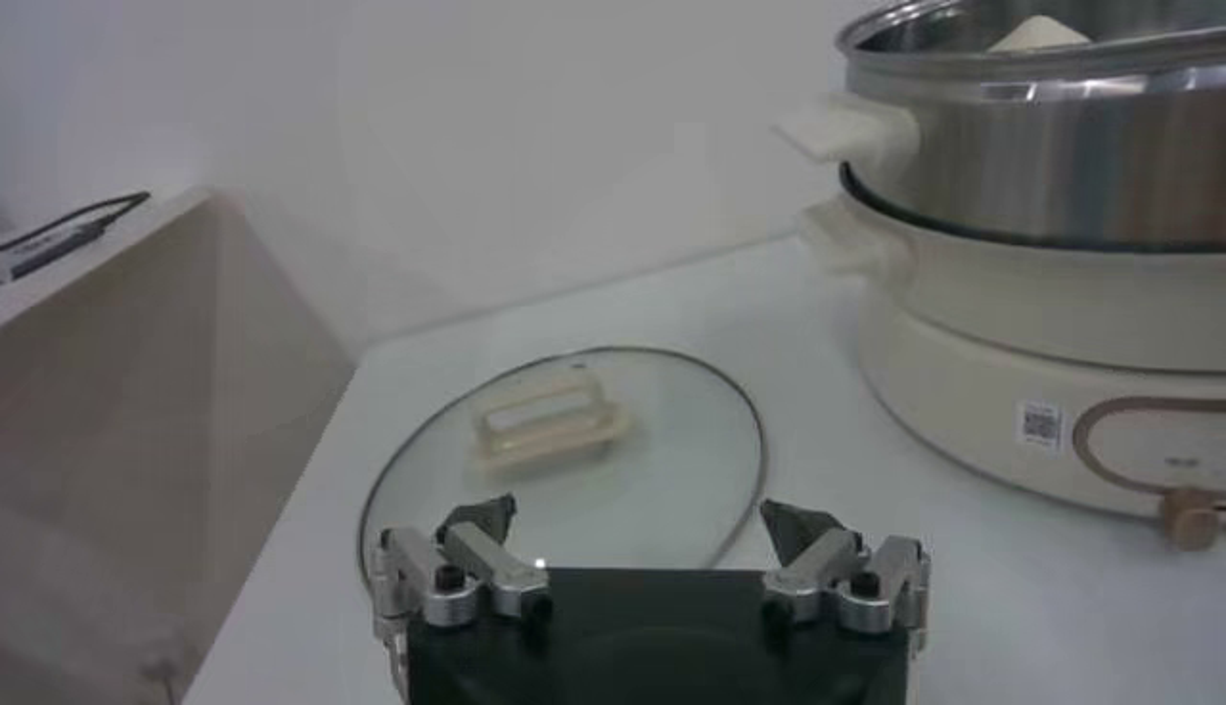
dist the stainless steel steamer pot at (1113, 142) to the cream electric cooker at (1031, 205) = 3 cm
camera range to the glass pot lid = 44 cm
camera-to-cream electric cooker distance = 25 cm
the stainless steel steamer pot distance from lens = 22 cm
